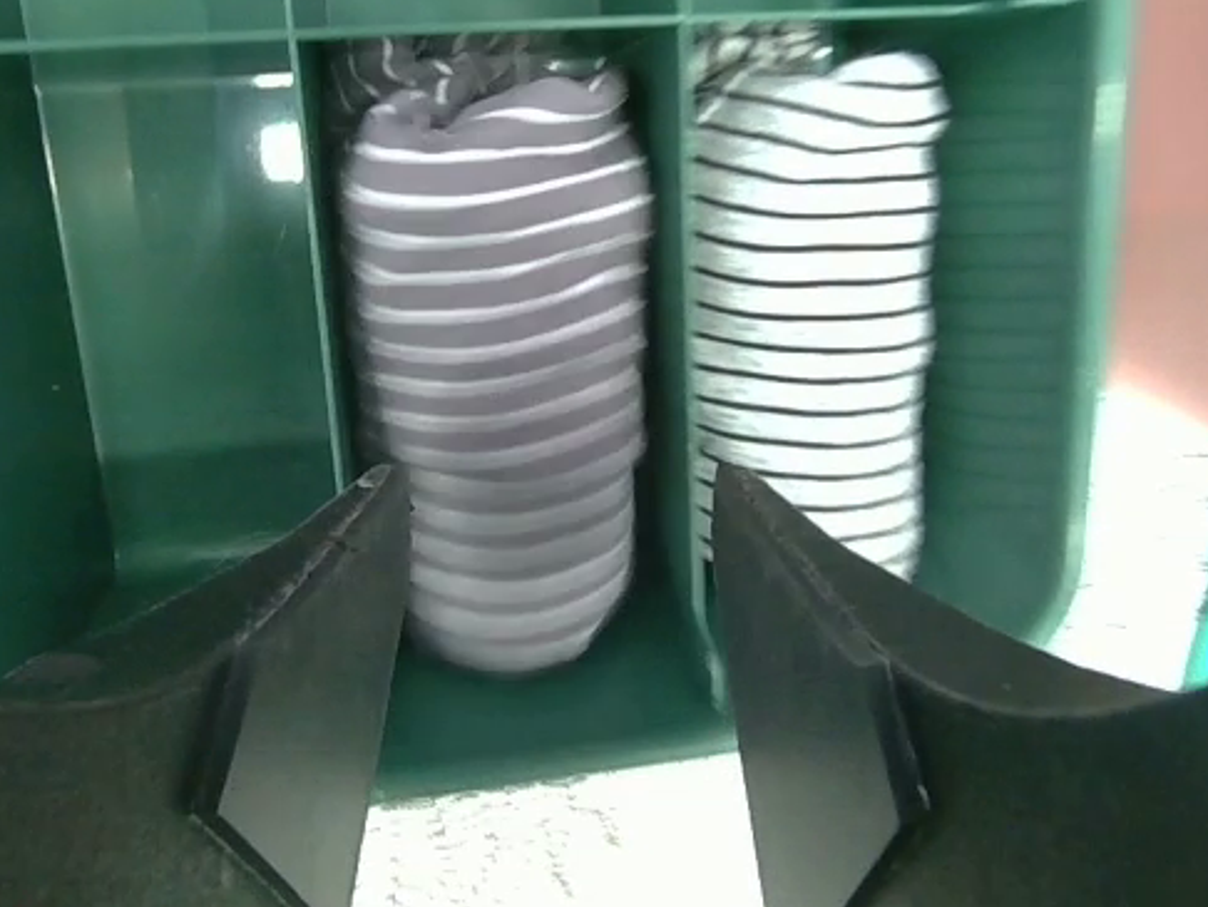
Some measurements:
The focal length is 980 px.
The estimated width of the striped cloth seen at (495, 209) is 4.8 cm.
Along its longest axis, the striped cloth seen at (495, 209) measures 10.4 cm.
